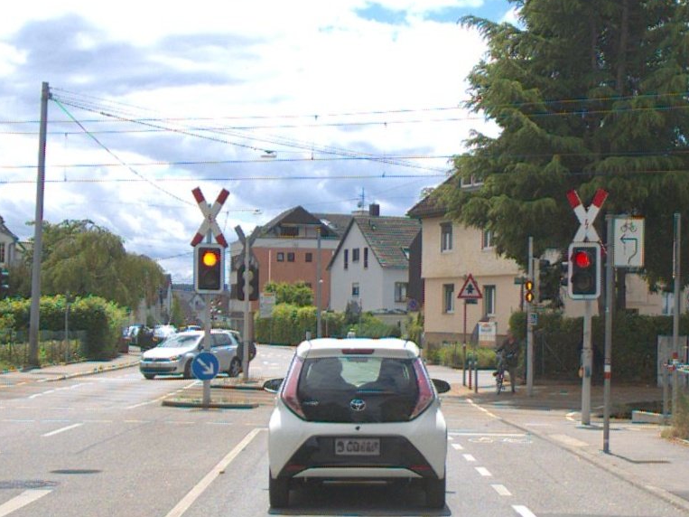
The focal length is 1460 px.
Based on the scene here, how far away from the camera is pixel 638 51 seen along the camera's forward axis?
41.1 meters

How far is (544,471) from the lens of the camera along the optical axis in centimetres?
1670

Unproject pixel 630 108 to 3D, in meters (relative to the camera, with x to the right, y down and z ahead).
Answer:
(7.61, -3.80, 38.81)

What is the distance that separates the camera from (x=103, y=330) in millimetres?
68755

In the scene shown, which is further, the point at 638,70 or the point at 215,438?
the point at 638,70

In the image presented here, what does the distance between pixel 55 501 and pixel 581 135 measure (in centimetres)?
3079

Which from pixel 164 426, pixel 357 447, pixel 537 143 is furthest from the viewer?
pixel 537 143

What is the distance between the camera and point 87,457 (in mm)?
18039

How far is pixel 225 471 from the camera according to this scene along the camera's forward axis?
1617 cm

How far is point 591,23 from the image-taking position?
136 feet

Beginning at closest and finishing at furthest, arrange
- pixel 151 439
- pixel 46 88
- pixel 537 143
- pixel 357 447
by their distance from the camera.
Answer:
pixel 357 447 → pixel 151 439 → pixel 537 143 → pixel 46 88

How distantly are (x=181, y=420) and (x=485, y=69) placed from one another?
24513mm

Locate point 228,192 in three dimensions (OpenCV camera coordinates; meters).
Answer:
(-2.44, -1.31, 31.06)

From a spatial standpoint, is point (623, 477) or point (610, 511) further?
point (623, 477)

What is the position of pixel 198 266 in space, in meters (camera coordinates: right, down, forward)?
(-3.04, 0.16, 30.60)

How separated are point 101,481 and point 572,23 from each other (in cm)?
2862

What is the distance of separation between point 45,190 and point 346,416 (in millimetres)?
43027

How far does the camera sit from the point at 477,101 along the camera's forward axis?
43004 millimetres

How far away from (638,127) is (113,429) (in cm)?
1956

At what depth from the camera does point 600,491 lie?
1462cm

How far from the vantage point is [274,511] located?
12709mm

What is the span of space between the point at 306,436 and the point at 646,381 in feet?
97.2

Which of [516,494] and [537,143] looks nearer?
[516,494]
